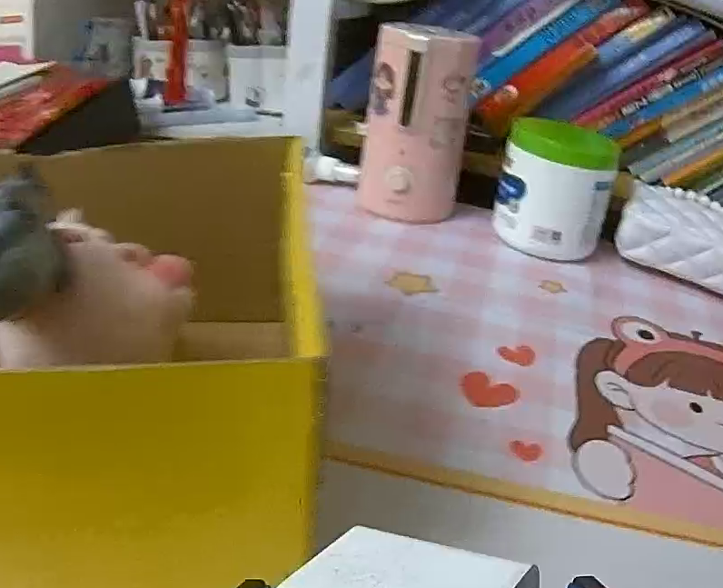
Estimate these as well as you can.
The image puts the pink cartoon desk mat located at (693, 346) at a depth of 451 millimeters.
The pink cartoon desk mat located at (693, 346) and point (529, 325) are 129 millimeters apart.
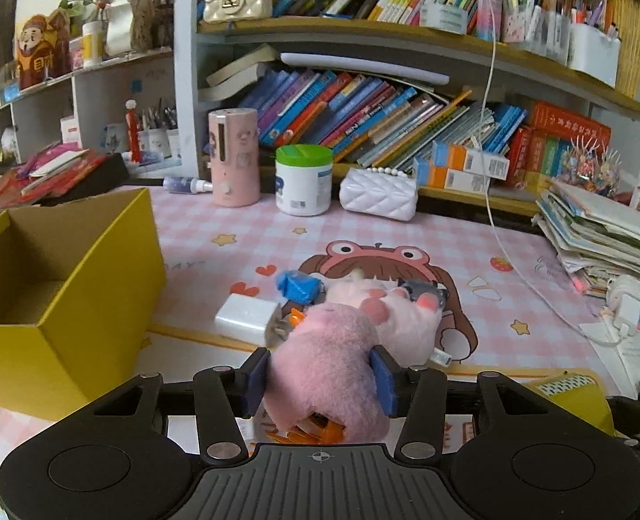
The image puts the white purse located at (378, 194) at a depth of 505 millimeters.
The pink plush toy located at (326, 358) and the white purse located at (378, 194) are 416 millimeters apart.
